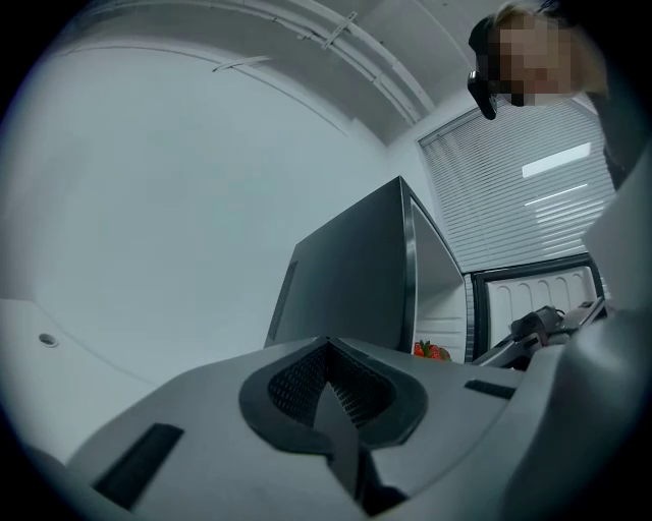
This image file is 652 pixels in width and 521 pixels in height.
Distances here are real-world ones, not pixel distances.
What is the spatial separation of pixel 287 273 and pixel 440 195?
82.6 cm

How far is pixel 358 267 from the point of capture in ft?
0.625

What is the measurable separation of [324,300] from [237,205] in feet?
1.246

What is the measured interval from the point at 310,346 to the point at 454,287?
486 mm

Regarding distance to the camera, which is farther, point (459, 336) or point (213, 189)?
point (213, 189)

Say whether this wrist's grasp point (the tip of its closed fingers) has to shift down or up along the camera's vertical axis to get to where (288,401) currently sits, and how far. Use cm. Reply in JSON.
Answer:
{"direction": "down", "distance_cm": 2.0}

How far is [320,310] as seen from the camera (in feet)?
0.715

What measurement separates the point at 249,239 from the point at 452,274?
1.826 feet

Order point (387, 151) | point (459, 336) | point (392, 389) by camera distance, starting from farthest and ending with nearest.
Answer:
point (387, 151), point (459, 336), point (392, 389)

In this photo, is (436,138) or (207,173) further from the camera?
(436,138)

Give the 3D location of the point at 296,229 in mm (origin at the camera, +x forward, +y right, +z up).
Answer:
(486, -90, 104)

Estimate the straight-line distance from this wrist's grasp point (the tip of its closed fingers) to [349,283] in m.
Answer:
0.088

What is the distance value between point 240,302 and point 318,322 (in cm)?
24.3

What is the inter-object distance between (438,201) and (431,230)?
0.605 metres

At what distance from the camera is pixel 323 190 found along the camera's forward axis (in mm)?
597

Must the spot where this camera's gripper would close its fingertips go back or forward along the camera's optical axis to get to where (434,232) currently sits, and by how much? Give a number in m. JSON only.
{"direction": "forward", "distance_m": 0.127}

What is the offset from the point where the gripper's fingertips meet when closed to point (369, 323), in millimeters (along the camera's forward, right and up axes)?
(33, 36, -7)

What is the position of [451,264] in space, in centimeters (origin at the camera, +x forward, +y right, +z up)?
(30.2, 29.8, -0.6)

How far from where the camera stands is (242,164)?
430 mm

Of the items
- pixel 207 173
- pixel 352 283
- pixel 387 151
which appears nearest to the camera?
pixel 352 283

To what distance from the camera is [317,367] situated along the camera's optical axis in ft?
0.293

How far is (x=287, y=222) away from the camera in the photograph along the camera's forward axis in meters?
0.474

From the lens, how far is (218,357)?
0.937ft

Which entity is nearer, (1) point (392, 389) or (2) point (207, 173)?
(1) point (392, 389)

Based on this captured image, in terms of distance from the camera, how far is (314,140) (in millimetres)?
657

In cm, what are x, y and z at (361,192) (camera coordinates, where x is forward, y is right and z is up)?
(74.2, 18.6, 35.5)

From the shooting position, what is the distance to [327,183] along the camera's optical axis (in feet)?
2.043
